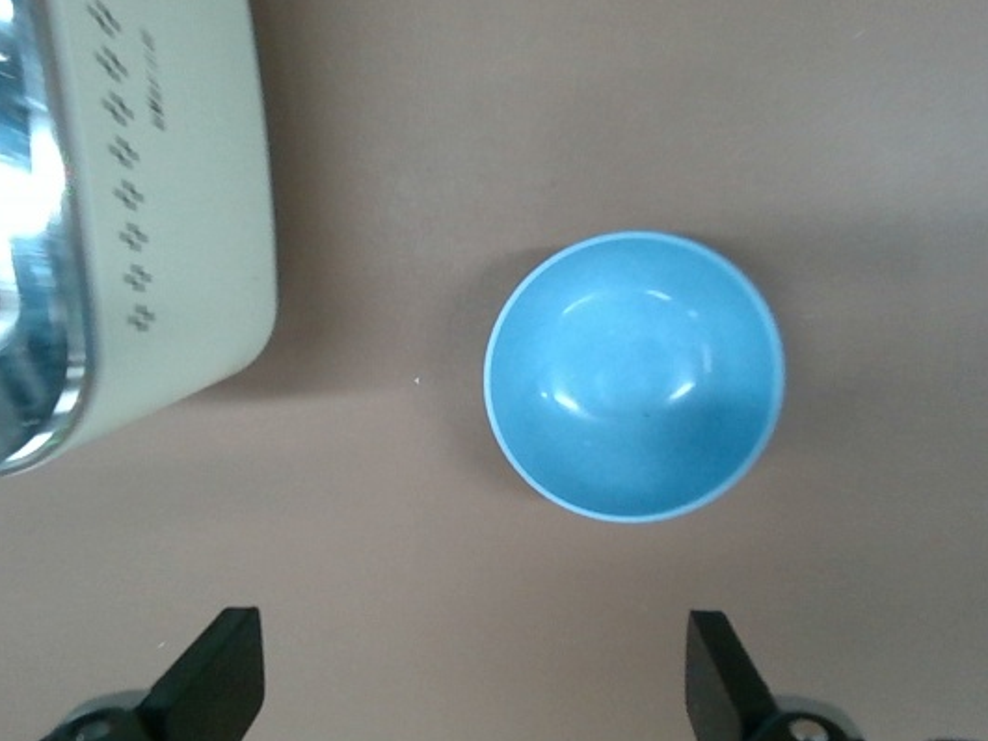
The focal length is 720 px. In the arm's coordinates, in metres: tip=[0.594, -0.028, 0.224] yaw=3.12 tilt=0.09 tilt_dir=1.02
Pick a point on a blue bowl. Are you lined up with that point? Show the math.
Blue bowl: at (635, 354)
Where the gripper would land: (513, 453)
Offset right in the image ≈ 0.060 m
Offset up in the image ≈ 0.041 m
Image right, in the arm's axes = (cos(yaw), sin(yaw)) = (cos(3.12), sin(3.12)) = (-1.000, 0.022)
Image up, in the arm's axes = (-sin(yaw), cos(yaw)) = (-0.022, -1.000)
Move = offset right × image right + offset up × image up = 0.060 × (-1.000, 0.022) + 0.041 × (-0.022, -1.000) = (-0.061, -0.040) m
Target = tip + move = (0.594, -0.028) + (-0.061, -0.040) = (0.533, -0.068) m
Length of the move = √((-0.061)² + (-0.040)²) = 0.073 m
Lined up (within 0.02 m)? 0.073 ≥ 0.02, so no
